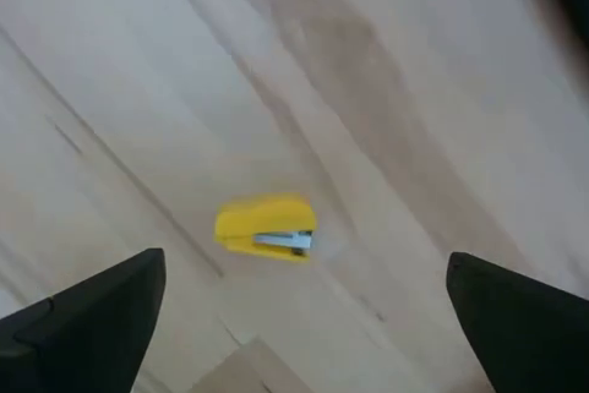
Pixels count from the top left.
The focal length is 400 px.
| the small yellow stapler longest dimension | 39 millimetres |
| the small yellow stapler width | 24 millimetres |
